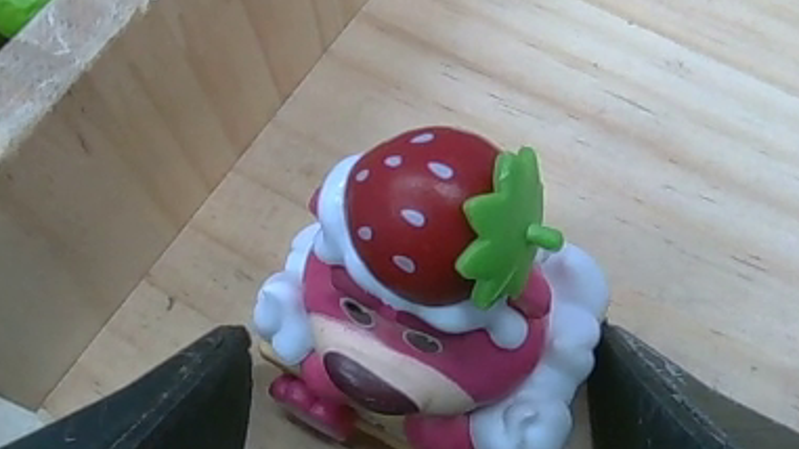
> What is the distance that the fingertips are from the small strawberry-topped toy, in m? Just the number.
0.048
